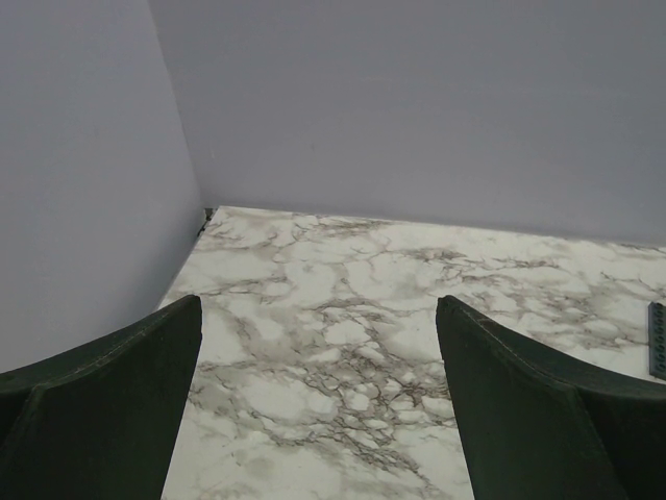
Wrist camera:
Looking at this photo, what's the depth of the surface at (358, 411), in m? 0.455 m.
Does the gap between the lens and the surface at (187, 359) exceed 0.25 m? Nope.
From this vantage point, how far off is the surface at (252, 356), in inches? 20.0 in.
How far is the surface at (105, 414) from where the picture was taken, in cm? 8.6 cm.
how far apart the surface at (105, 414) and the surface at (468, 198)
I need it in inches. 26.1 in.
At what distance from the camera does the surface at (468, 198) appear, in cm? 67.8 cm.
